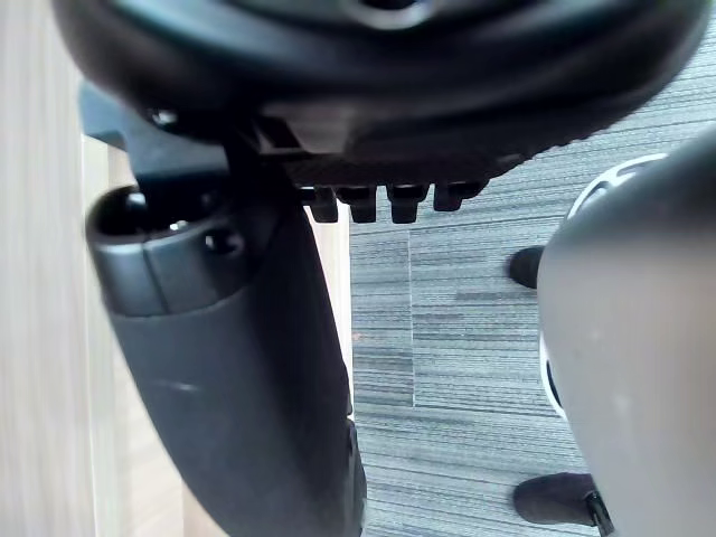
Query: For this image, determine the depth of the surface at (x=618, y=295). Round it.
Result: Around 13 centimeters.
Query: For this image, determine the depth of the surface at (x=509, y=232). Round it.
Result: Around 56 centimeters.
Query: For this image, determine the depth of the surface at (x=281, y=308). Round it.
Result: Around 6 centimeters.
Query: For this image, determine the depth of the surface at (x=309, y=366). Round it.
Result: Around 7 centimeters.
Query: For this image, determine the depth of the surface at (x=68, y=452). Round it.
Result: Around 22 centimeters.
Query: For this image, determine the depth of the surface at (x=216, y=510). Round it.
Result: Around 7 centimeters.
